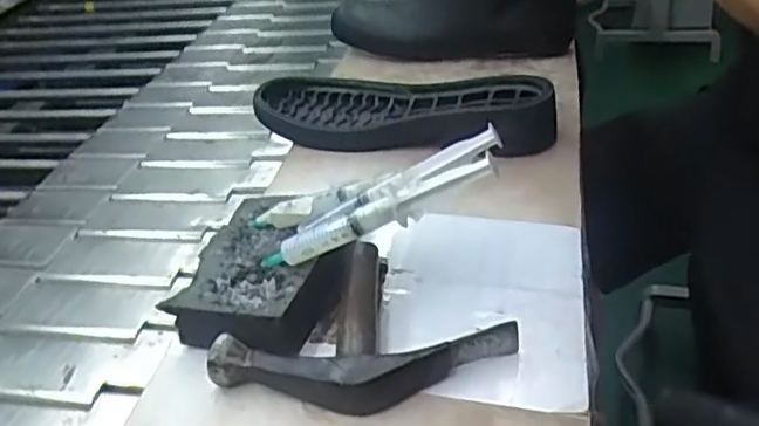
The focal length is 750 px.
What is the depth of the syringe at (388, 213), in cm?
44.0
